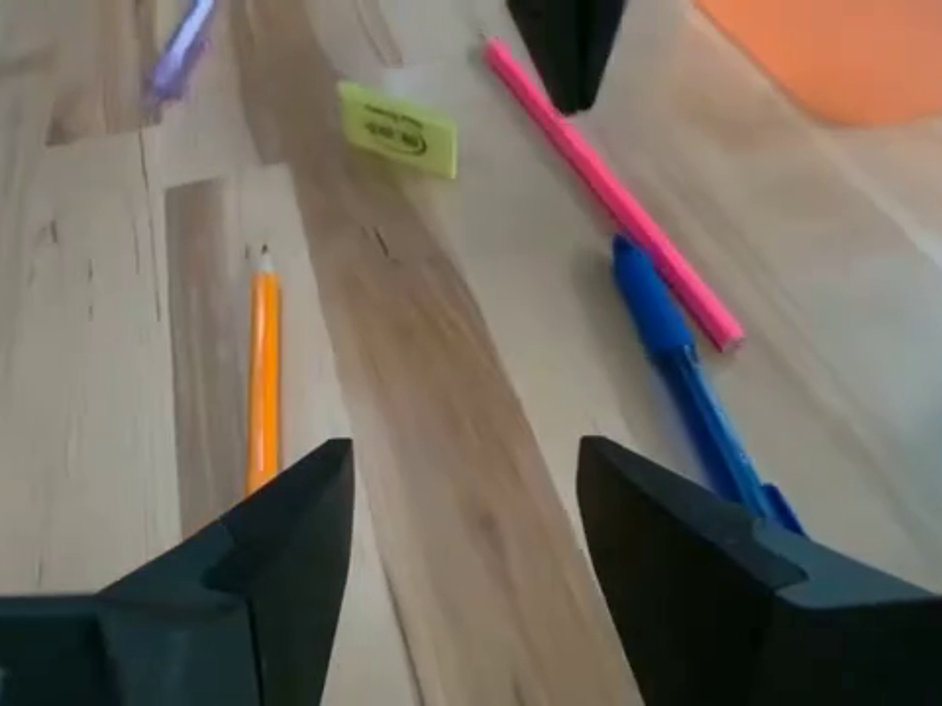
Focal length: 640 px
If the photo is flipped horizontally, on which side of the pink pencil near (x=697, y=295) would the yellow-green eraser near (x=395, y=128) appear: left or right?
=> Right
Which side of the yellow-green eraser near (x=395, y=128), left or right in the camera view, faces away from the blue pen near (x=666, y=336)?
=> Left
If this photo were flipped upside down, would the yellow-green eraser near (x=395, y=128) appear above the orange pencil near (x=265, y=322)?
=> No
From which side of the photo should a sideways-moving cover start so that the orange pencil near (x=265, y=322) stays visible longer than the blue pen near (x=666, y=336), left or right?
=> Right
